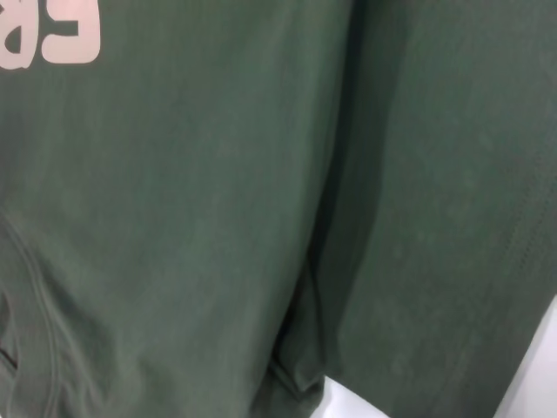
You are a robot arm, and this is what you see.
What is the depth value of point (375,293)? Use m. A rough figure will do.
About 0.21 m from the camera.
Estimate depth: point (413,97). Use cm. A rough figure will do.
20 cm, roughly.
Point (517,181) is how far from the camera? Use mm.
Its depth is about 186 mm.
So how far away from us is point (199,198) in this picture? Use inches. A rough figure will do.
Roughly 9 in from the viewpoint.
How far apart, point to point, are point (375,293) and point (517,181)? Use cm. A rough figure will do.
My estimate is 7 cm.
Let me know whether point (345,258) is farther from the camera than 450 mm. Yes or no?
no
